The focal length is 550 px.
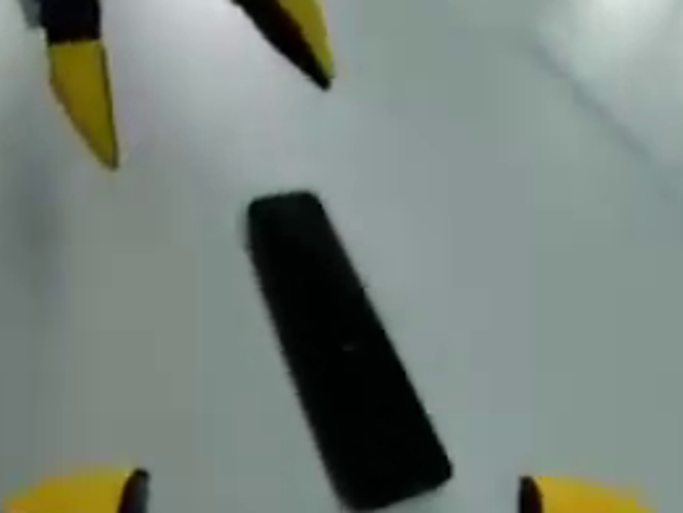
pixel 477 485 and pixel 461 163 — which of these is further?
pixel 461 163

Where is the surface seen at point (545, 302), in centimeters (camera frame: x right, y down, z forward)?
(9.9, 2.4, 25.6)

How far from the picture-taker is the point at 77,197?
258 millimetres

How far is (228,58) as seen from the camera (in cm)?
36.7

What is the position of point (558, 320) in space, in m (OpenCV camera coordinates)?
(0.104, 0.032, 0.250)

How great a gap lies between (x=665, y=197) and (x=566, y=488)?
1.004 feet

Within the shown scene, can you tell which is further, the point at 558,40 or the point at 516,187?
the point at 558,40

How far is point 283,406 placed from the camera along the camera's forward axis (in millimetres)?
204

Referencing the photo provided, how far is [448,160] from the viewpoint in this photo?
32.1 centimetres

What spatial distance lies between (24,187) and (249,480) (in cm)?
19.2

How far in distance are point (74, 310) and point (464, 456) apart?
0.169 m

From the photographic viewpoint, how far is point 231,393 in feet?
0.670

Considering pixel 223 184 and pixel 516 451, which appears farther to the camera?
pixel 223 184

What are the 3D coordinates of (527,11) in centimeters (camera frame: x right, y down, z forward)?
(20.0, -25.6, 52.4)

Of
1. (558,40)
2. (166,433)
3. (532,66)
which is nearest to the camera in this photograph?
(166,433)

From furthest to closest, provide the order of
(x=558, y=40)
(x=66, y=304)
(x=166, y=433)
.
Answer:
1. (x=558, y=40)
2. (x=66, y=304)
3. (x=166, y=433)

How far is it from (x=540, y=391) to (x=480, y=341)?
0.115ft

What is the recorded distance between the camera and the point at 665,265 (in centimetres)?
28.7

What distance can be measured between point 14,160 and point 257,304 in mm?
168

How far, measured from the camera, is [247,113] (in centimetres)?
32.4

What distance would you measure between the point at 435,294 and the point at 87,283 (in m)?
0.157

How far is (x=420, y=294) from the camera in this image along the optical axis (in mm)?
250

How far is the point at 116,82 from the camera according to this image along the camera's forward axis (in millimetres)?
330
